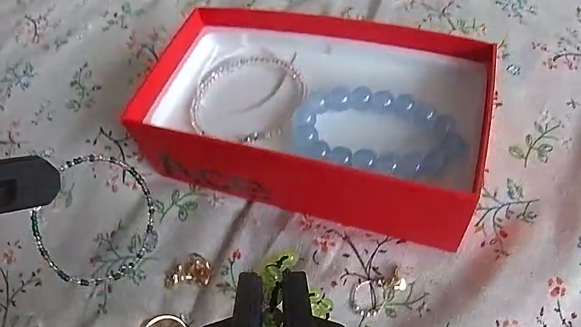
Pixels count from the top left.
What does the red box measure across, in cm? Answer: 10.9cm
